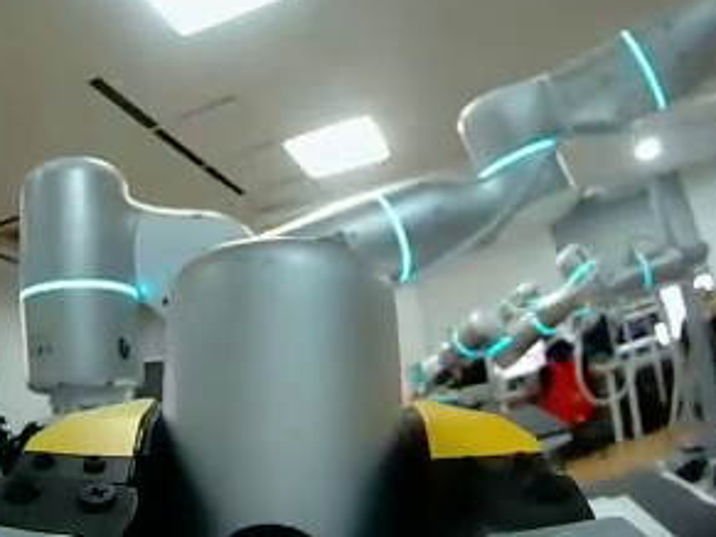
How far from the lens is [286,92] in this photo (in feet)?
9.101

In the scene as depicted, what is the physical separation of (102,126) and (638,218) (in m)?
4.970

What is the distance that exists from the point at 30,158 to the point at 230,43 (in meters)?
1.624

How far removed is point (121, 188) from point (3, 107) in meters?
2.664

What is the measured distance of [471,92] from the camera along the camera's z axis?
121.91 inches

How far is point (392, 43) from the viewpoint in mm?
2535

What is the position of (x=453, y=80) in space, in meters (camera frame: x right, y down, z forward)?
(0.594, -1.100, 2.933)

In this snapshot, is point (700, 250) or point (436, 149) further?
point (436, 149)

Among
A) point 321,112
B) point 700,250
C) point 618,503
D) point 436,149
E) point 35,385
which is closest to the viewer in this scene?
point 35,385

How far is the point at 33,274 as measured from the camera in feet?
1.128

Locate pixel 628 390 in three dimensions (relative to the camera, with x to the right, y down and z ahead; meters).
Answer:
(2.421, 1.160, 4.142)

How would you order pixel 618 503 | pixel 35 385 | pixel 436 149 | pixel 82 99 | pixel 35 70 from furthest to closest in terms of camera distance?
pixel 436 149 → pixel 82 99 → pixel 35 70 → pixel 618 503 → pixel 35 385

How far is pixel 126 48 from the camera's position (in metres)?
2.144

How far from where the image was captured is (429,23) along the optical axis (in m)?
2.427

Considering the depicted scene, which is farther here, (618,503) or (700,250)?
(700,250)

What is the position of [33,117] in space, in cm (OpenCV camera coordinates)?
(-181.8, -80.3, 242.3)

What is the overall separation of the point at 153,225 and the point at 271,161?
317.3 centimetres

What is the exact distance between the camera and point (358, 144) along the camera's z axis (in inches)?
137.21

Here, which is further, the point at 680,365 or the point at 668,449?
the point at 668,449

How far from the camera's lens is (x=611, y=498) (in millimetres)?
577

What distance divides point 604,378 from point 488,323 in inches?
140.17

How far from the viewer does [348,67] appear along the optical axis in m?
2.662

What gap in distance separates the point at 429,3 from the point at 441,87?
743mm
